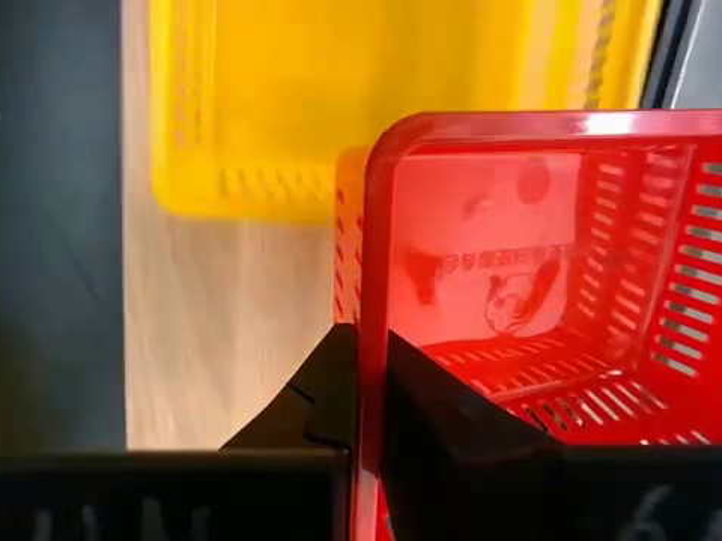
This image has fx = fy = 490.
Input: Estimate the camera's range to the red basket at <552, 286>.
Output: 18 cm
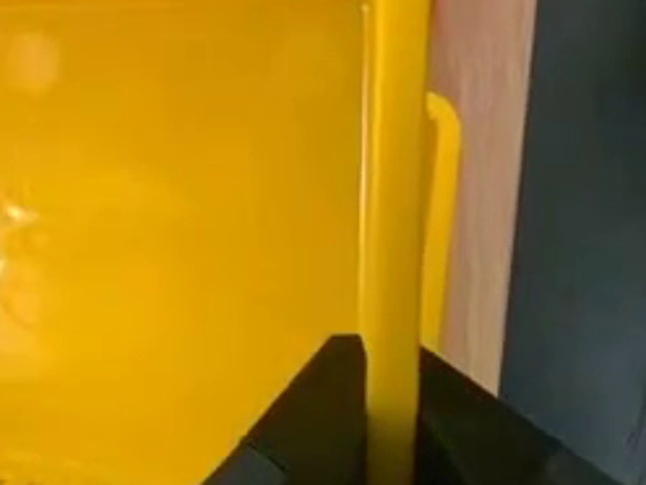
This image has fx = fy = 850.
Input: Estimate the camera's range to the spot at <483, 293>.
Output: 22 cm
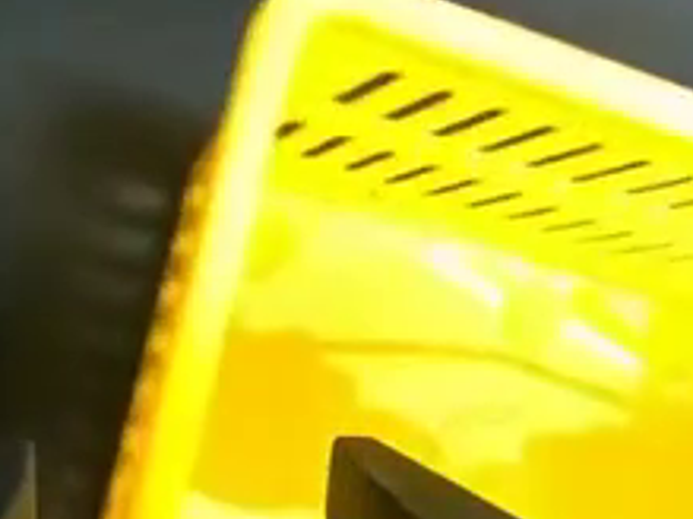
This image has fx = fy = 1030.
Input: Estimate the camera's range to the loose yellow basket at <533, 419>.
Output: 18 cm
